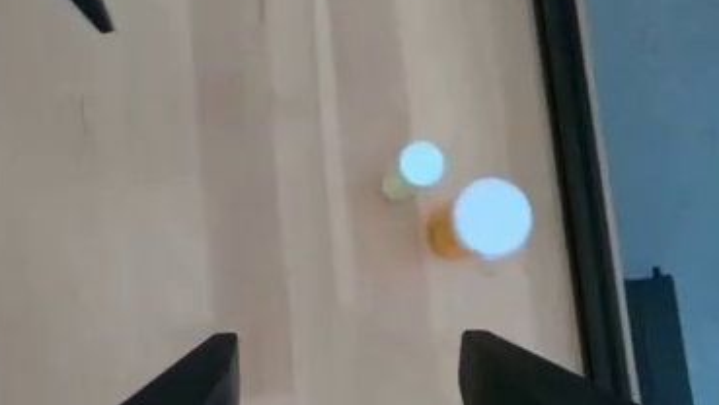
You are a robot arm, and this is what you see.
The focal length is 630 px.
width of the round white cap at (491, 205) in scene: 4.4 cm
